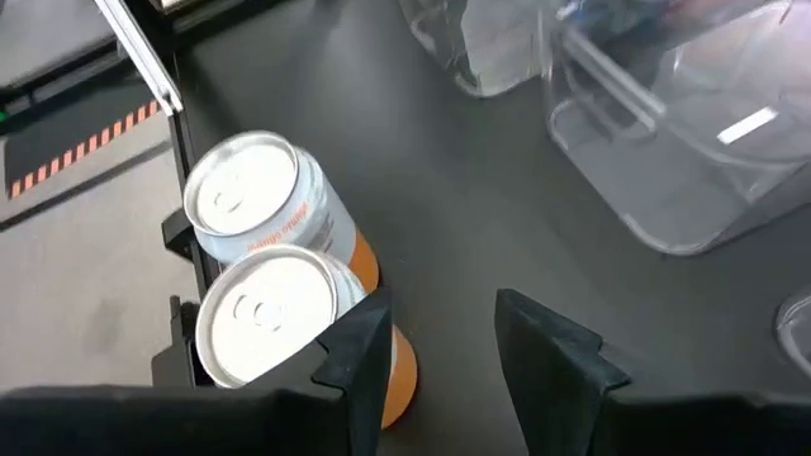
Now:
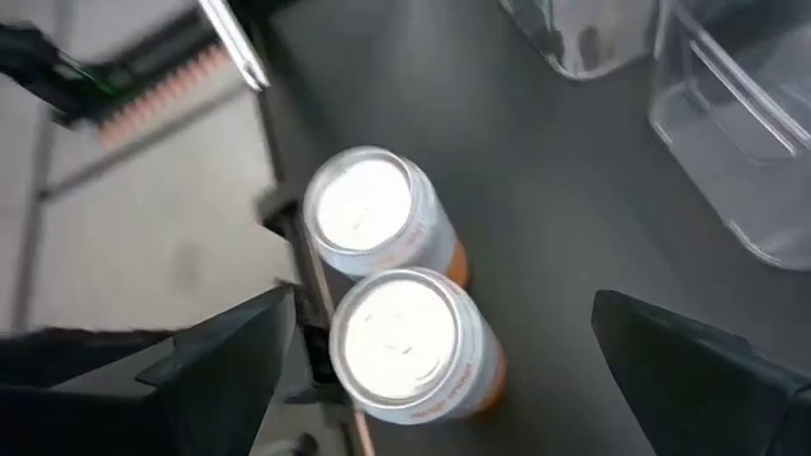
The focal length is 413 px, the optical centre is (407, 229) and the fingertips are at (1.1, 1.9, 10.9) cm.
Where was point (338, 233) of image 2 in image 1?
[217, 216]
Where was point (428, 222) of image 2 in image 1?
[315, 204]
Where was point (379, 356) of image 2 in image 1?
[246, 335]
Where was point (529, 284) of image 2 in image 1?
[441, 287]
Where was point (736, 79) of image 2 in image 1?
[597, 62]
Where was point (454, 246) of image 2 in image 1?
[355, 240]
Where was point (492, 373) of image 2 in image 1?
[393, 370]
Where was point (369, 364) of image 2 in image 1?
[234, 344]
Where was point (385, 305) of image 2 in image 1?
[260, 284]
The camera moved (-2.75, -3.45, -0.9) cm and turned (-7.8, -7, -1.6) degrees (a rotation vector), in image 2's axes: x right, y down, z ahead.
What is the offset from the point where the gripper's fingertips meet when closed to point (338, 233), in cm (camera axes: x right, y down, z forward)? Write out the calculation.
Match in image 1: (217, 216)
Lens distortion: small
With the camera's turn undone = (217, 216) rotated by (7.8, 7, 1.6) degrees = (274, 157)
Disparity in y = 157 - 233 = -76 px
Pixels from centre = 157 - 229 = -72 px
Depth = (focal length * move down - pixels from centre * move ahead) / disparity = (413 * (-3.45) - (-72) * (-0.9)) / (-76) = (-1424.85 - 64.8) / (-76) = -1489.65 / (-76) = 19.6 cm
Right of the camera = (x - centre x) * depth / focal length = (338 - 407) * 19.6 / 413 = -3.3 cm
Down from the camera = (y - centre y) * depth / focal length = (233 - 229) * 19.6 / 413 = 0.2 cm
From the fingertips = (right, down, depth) - fingertips = (-3.3, 0.2, 19.6) - (1.1, 1.9, 10.9) = (-4.4, -1.7, 8.7) cm
If I closed now, would that point be between the fingertips? no
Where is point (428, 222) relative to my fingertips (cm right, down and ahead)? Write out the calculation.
Match in image 1: (315, 204)
Lens distortion: small
With the camera's turn undone = (315, 204) rotated by (7.8, 7, 1.6) degrees = (367, 146)
Disparity in y = 146 - 222 = -76 px
Pixels from centre = 146 - 229 = -83 px
Depth = (focal length * move down - pixels from centre * move ahead) / disparity = (413 * (-3.45) - (-83) * (-0.9)) / (-76) = (-1424.85 - 74.7) / (-76) = -1499.55 / (-76) = 19.7 cm
Right of the camera = (x - centre x) * depth / focal length = (428 - 407) * 19.7 / 413 = 1.0 cm
Down from the camera = (y - centre y) * depth / focal length = (222 - 229) * 19.7 / 413 = -0.3 cm
From the fingertips = (right, down, depth) - fingertips = (1.0, -0.3, 19.7) - (1.1, 1.9, 10.9) = (-0.1, -2.2, 8.8) cm
If I closed now, would that point be between the fingertips? no
